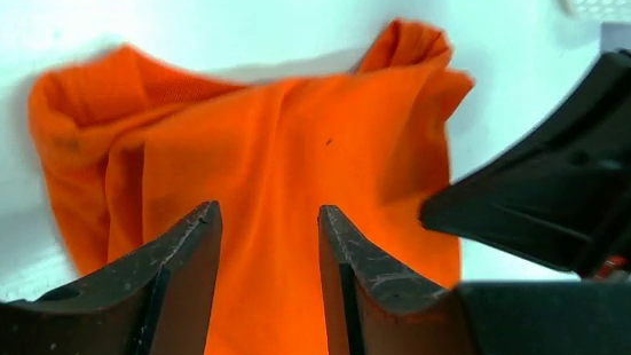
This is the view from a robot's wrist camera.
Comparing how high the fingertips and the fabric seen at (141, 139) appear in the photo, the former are lower.
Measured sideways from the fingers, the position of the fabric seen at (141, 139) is 4.5 cm left.
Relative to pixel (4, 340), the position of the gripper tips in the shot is higher.
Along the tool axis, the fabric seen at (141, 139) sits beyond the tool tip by 2.5 cm.
